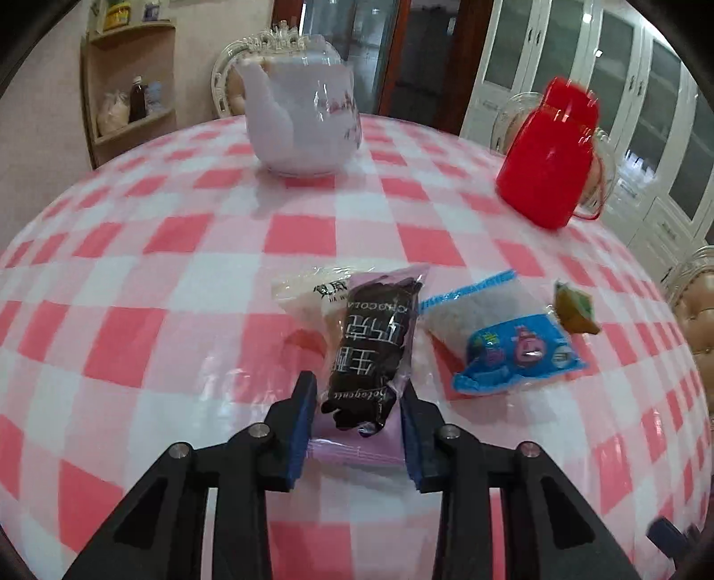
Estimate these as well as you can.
**Question:** Need depth of the spot at pixel x=280, y=313 from the camera. Measure in cm. A rough figure will do.
**Answer:** 16 cm.

**Question:** Can you tell if the spot at pixel x=250, y=354 is closer to the camera than the spot at pixel x=179, y=273? Return a boolean.
**Answer:** True

**Question:** I'd like the distance from the camera to the spot at pixel x=289, y=229. Measure in cm. A rough figure will do.
**Answer:** 21 cm.

